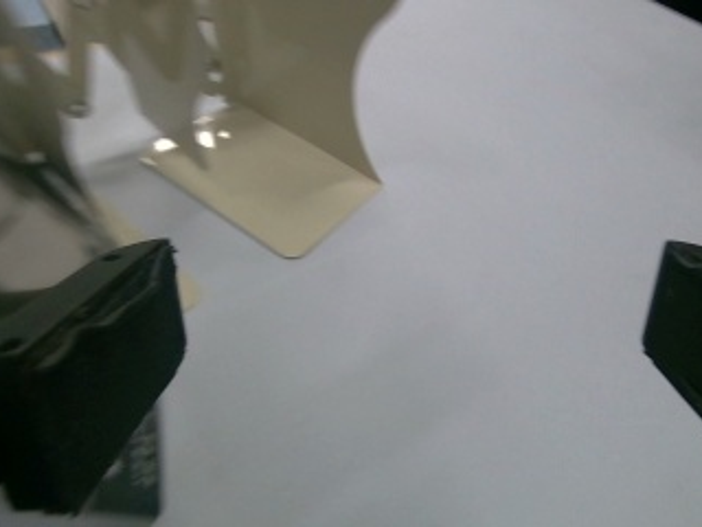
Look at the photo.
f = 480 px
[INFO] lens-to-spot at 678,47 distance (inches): 18.6
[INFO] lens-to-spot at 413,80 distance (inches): 15.9
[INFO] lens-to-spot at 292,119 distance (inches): 13.2
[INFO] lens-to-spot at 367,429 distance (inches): 8.6
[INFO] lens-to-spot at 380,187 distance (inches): 12.4
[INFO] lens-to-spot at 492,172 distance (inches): 13.1
